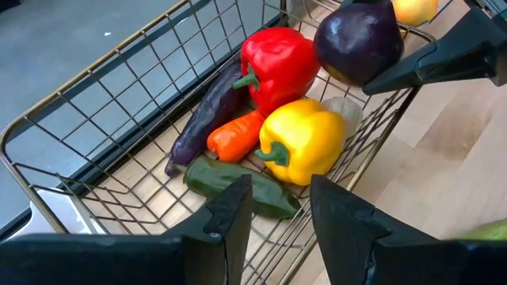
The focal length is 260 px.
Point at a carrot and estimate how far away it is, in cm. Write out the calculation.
Position in the image: (233, 138)
Opposite edges: (217, 153), (261, 115)
Size in the image = √((261 - 217)² + (153 - 115)²) = 58 px
Physical size ≈ 6.3 cm
Depth = focal length × physical size / size in the image = 260 × 6.3 / 58 = 28.2 cm
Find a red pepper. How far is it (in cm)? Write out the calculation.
Position in the image: (280, 66)
Opposite edges: (251, 95), (302, 35)
Size in the image = √((302 - 251)² + (95 - 35)²) = 79 px
Physical size ≈ 7.8 cm
Depth = focal length × physical size / size in the image = 260 × 7.8 / 79 = 25.7 cm
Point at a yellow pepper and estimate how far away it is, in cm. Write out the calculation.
Position in the image: (302, 135)
Opposite edges: (278, 177), (321, 106)
Size in the image = √((321 - 278)² + (177 - 106)²) = 83 px
Physical size ≈ 8.0 cm
Depth = focal length × physical size / size in the image = 260 × 8.0 / 83 = 25.1 cm
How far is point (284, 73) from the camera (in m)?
0.246
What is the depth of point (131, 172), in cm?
30.0
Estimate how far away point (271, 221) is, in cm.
26.8
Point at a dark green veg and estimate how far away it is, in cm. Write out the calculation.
Position in the image: (210, 174)
Opposite edges: (186, 169), (300, 206)
Size in the image = √((300 - 186)² + (206 - 169)²) = 120 px
Physical size ≈ 12.1 cm
Depth = focal length × physical size / size in the image = 260 × 12.1 / 120 = 26.2 cm
